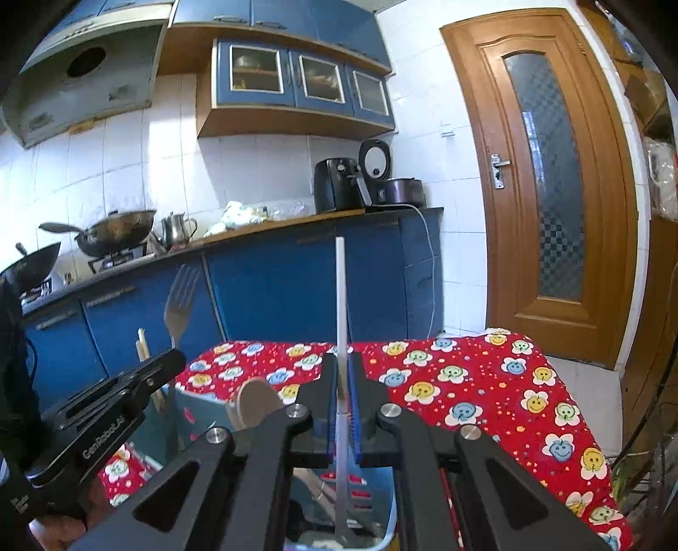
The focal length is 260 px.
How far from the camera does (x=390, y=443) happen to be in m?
0.068

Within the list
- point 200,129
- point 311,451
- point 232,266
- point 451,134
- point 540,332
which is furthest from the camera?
point 451,134

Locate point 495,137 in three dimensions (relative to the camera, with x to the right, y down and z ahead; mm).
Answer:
(771, -779, 939)

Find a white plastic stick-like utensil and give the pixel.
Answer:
(340, 296)

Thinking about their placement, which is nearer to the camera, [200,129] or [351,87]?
[200,129]

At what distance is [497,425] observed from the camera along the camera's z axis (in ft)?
0.638

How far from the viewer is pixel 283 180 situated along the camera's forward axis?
1.261m

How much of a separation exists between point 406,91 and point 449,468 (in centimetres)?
175.5

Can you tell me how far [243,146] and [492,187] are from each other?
4.143 ft

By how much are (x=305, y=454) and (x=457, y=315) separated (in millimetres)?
1583

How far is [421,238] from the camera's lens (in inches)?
49.78

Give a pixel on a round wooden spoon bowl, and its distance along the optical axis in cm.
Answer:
(256, 402), 11.5 cm

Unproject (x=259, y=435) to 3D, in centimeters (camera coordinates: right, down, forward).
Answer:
(-2.3, 4.1, 6.5)

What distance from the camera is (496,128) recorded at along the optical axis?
0.914 m

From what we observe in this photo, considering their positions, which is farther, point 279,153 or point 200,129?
point 279,153

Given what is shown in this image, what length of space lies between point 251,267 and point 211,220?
54.4 centimetres

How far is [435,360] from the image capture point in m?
0.328

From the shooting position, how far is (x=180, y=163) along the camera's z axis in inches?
35.73

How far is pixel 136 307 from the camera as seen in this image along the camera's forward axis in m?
0.512
